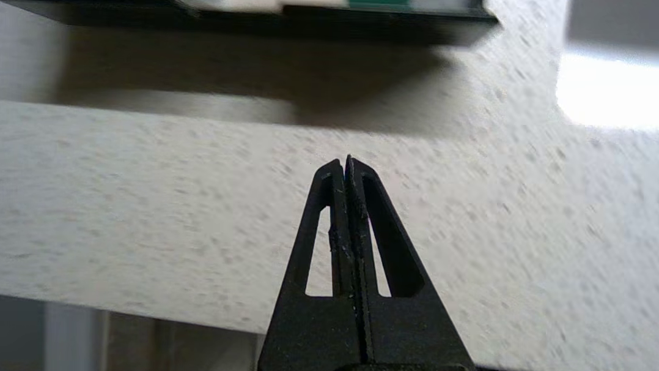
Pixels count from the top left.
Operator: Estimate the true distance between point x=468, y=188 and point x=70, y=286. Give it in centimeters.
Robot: 23.3 centimeters.
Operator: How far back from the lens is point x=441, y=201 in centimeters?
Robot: 20.8 centimeters.
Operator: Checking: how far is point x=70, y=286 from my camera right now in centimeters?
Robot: 22.7 centimeters.
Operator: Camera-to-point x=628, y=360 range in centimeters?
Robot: 20.4 centimeters.
